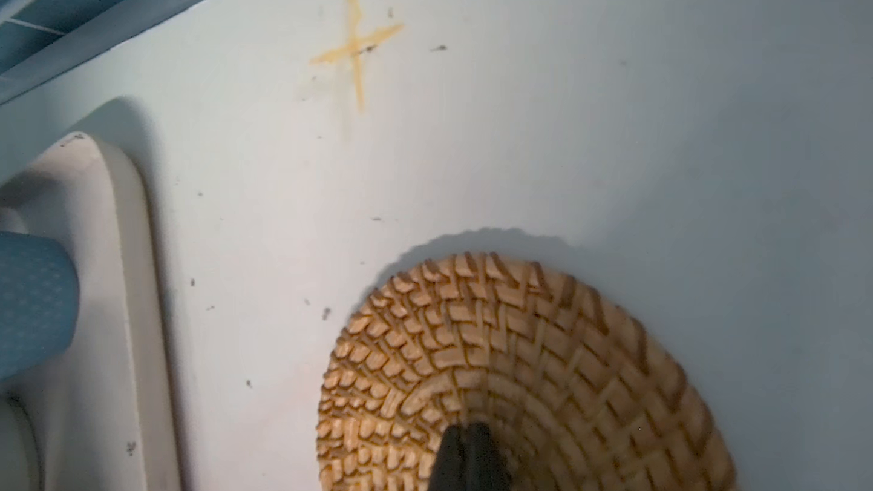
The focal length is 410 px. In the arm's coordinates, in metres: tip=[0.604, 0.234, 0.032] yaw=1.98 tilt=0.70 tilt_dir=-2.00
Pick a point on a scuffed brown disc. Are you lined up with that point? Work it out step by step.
Scuffed brown disc: at (486, 339)
Spot straight below the gripper: (477, 426)
Gap right in the image ≈ 0.006 m
Gap up in the image ≈ 0.022 m
Image right, in the arm's axes = (cos(yaw), sin(yaw)) = (cos(1.98), sin(1.98)) = (-0.398, 0.917)
Image up, in the arm's axes = (-sin(yaw), cos(yaw)) = (-0.917, -0.398)
Move = gap right × image right + gap up × image up = 0.006 × (-0.398, 0.917) + 0.022 × (-0.917, -0.398) = (-0.023, -0.003) m
Target = tip + move = (0.604, 0.234) + (-0.023, -0.003) = (0.581, 0.231) m
Distance to move = √((-0.023)² + (-0.003)²) = 0.023 m
Lined up (within 0.02 m)? 0.023 ≥ 0.02, so no
